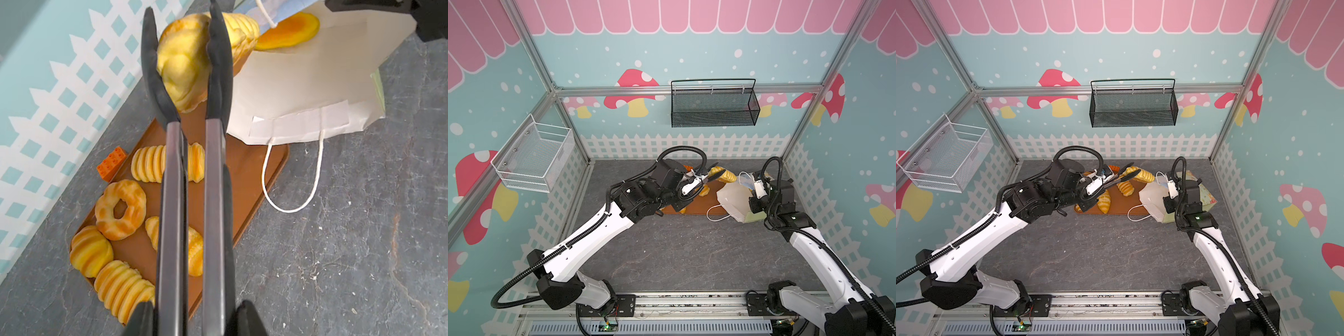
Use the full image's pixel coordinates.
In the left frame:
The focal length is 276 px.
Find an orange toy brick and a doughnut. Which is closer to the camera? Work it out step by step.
Orange toy brick: at (111, 163), depth ≈ 55.1 cm
Doughnut: at (109, 218), depth ≈ 49.8 cm
Comparison: 49.8 < 55.1
Closer: doughnut
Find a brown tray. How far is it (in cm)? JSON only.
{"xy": [246, 180], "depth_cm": 45.7}
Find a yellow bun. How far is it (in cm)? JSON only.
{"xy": [184, 61], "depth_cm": 15.5}
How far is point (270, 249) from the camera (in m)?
0.41
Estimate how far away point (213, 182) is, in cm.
10.0
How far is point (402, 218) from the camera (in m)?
0.36
